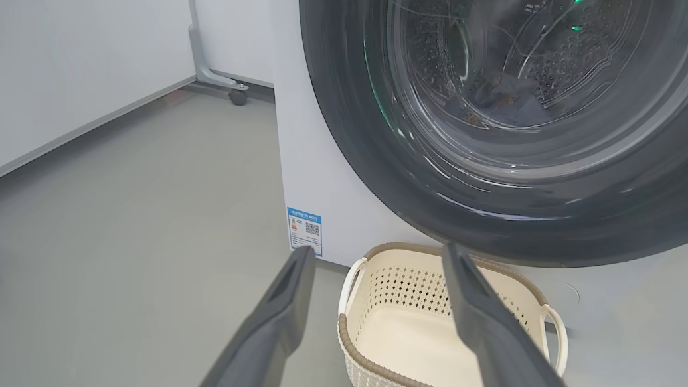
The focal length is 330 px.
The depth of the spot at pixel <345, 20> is 13.4 inches.
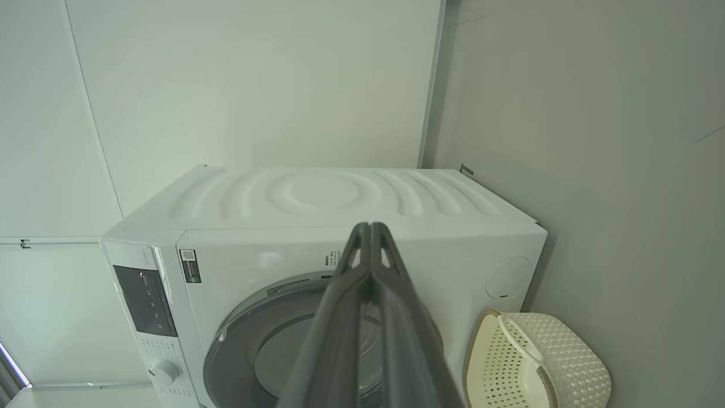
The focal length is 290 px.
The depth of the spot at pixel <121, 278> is 20.4 inches.
